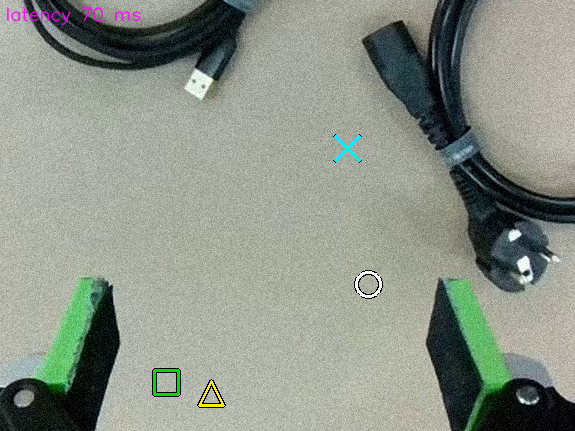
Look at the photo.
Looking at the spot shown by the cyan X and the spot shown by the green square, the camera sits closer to the spot shown by the cyan X.
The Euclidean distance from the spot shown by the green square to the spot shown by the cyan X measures 0.181 m.
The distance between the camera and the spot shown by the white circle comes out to 0.305 m.
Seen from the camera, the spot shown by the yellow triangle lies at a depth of 0.332 m.
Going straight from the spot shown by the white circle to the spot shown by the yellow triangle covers 0.119 m.
